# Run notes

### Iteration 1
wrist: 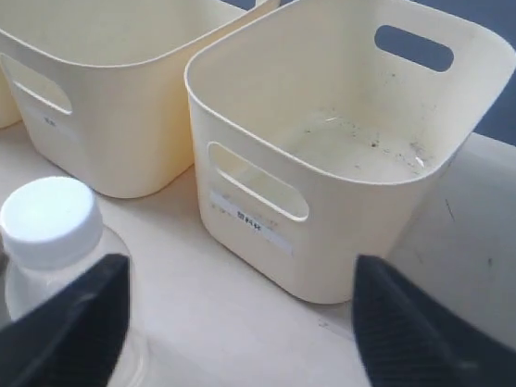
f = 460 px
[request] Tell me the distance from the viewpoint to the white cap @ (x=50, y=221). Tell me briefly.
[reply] The depth is 18.7 centimeters.
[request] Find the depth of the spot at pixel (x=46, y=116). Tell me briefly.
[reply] It's 35.6 centimeters away.
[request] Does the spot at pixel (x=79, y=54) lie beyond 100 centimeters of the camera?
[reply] nope

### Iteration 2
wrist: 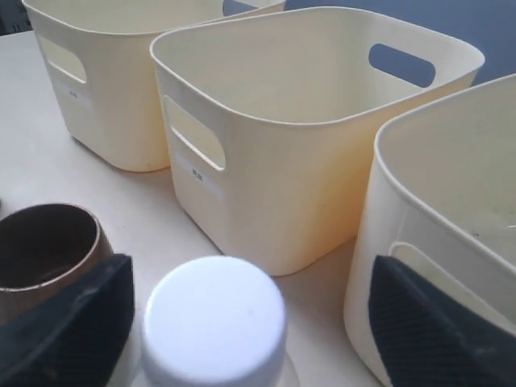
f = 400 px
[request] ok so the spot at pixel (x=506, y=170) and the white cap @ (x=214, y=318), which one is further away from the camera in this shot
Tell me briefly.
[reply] It's the spot at pixel (x=506, y=170).
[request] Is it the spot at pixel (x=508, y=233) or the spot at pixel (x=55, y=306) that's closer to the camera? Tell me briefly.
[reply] The spot at pixel (x=55, y=306) sits closer.
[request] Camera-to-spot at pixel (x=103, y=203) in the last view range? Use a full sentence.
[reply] The camera is 36.0 centimeters from the spot at pixel (x=103, y=203) in the last view.
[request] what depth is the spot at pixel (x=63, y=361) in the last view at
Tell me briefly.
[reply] 6.9 centimeters, roughly.
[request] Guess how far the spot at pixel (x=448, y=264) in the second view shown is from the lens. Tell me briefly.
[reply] Close to 16.3 centimeters.
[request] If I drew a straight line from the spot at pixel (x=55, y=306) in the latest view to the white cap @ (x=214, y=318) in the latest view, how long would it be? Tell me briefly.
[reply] Straight line: 3.7 centimeters.
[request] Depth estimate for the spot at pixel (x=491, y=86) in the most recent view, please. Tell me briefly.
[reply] Roughly 27.3 centimeters from the viewpoint.
